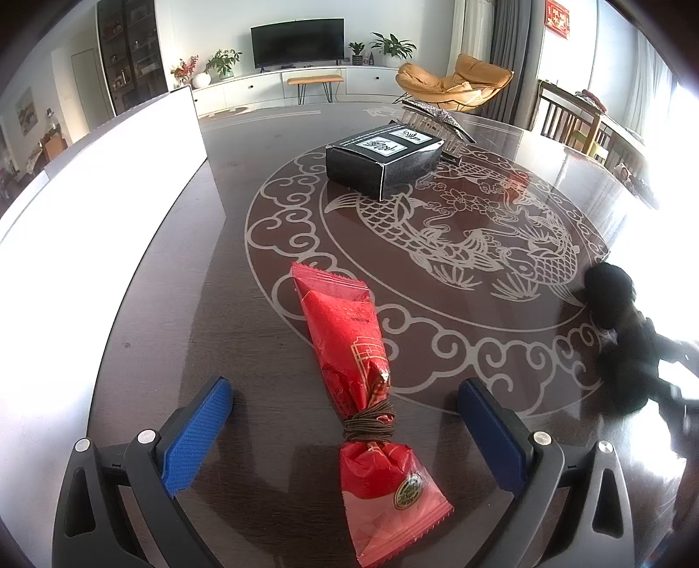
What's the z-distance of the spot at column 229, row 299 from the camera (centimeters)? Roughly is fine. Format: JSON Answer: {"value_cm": 15}
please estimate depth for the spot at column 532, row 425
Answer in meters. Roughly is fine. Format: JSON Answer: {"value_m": 0.10}
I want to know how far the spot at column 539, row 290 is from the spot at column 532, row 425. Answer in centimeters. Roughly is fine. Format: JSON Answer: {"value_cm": 10}
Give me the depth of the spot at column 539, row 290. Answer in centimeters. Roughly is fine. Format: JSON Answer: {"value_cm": 15}
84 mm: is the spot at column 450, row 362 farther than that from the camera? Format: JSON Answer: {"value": true}
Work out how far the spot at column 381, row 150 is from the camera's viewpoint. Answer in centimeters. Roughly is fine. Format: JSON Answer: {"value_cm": 19}
